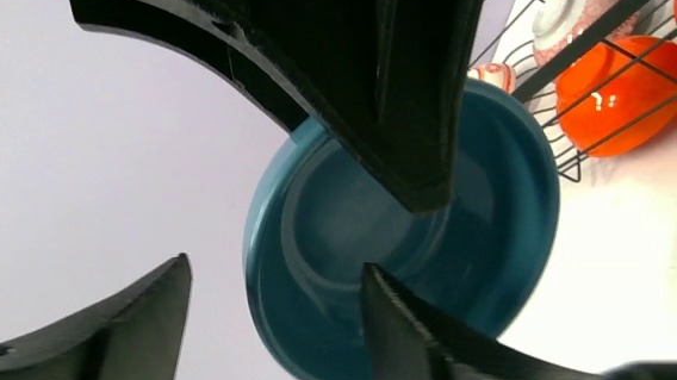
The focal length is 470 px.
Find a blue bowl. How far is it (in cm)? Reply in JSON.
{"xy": [323, 218], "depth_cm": 17.9}
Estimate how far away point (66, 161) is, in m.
0.607
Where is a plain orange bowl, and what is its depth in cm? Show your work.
Position in the image: (607, 110)
Opposite edges: (616, 51), (616, 155)
Size in pixels = 155 - 51 = 104 px
True size ≈ 8.9 cm
Distance from the camera = focal length * true size / size in pixels = 470 * 8.9 / 104 = 40.2 cm
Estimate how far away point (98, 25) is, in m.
0.149
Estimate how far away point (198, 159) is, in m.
0.655
